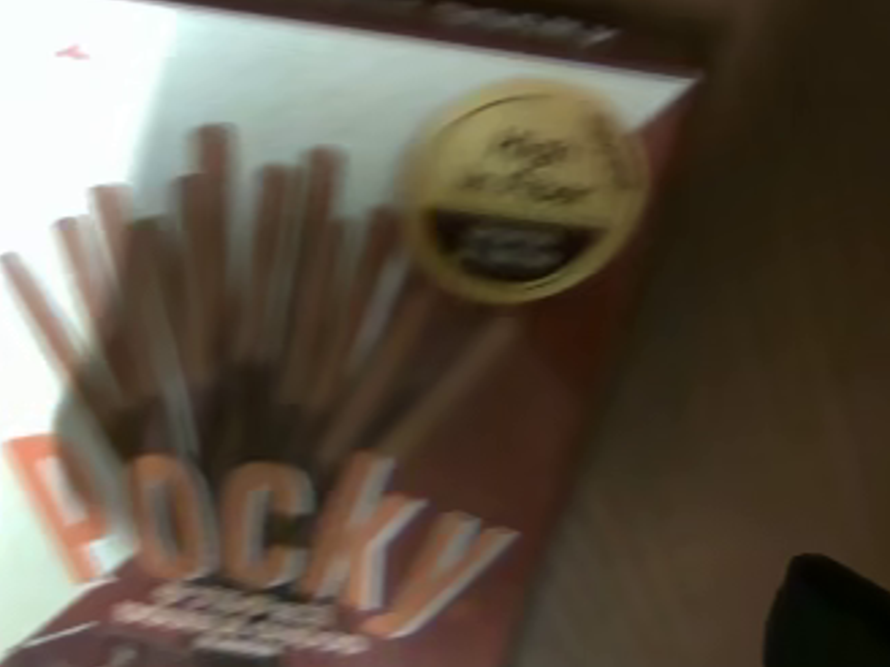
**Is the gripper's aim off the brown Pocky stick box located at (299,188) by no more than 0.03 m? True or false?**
False.

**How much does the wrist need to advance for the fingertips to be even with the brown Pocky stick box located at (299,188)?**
Approx. 16 mm.

